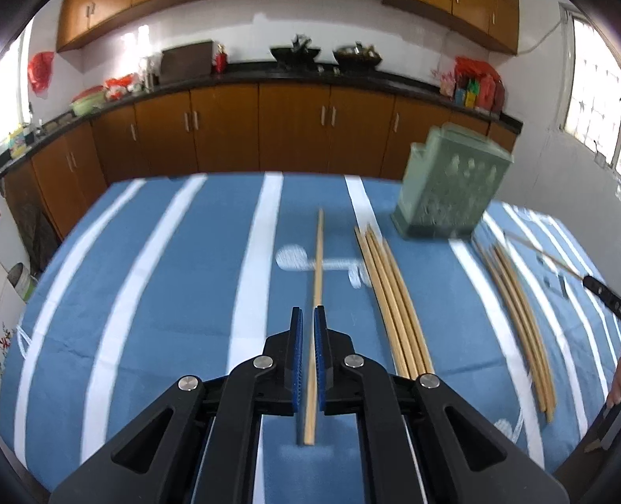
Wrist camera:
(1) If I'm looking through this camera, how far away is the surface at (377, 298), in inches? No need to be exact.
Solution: 9
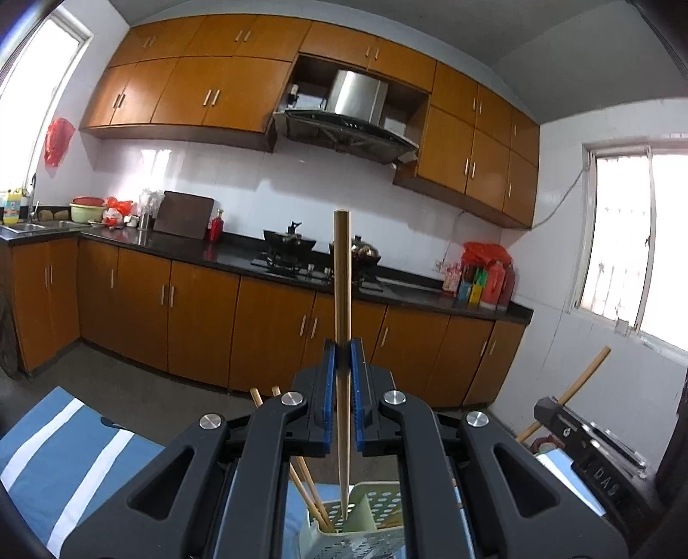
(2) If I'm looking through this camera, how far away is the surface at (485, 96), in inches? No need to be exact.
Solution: 57
